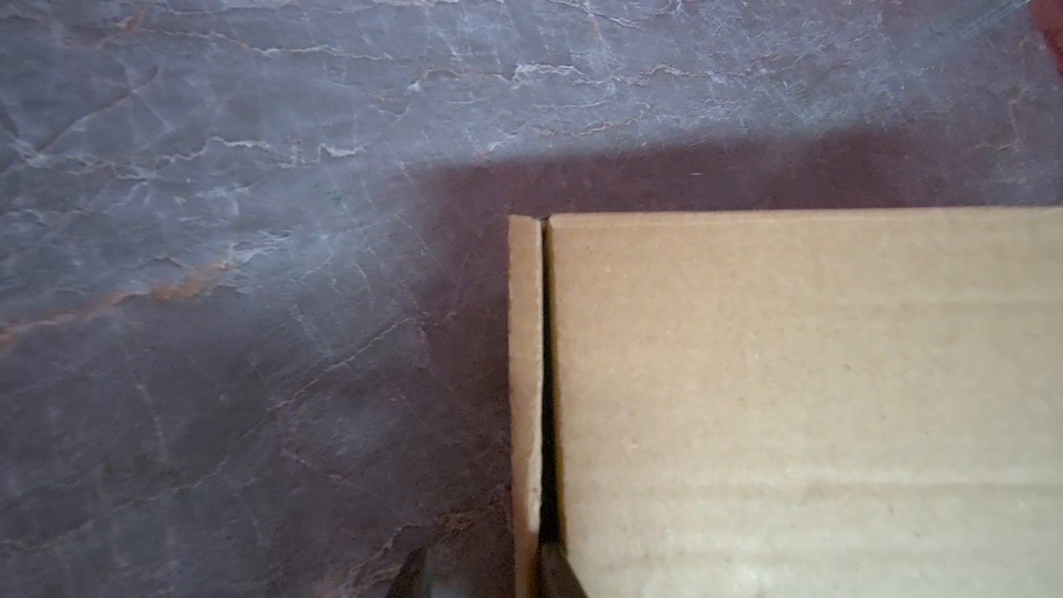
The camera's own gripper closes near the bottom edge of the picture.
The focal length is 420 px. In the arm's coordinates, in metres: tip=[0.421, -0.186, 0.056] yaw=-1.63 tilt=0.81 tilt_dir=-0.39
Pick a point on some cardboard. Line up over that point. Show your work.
Cardboard: at (819, 404)
Where the gripper would land: (435, 541)
Gap right in the image: about 0.079 m
Gap up in the image: about 0.035 m
Image right, in the arm's axes = (cos(yaw), sin(yaw)) = (cos(-1.63), sin(-1.63)) = (-0.059, -0.998)
Image up, in the arm's axes = (-sin(yaw), cos(yaw)) = (0.998, -0.059)
Move = gap right * image right + gap up * image up = 0.079 * (-0.059, -0.998) + 0.035 * (0.998, -0.059) = (0.030, -0.081) m
New position = tip + move = (0.421, -0.186) + (0.030, -0.081) = (0.451, -0.267) m
Length of the move = sqrt(0.030^2 + (-0.081)^2) = 0.086 m
Lined up before the move (within 0.02 m)? 0.086 >= 0.02, so no
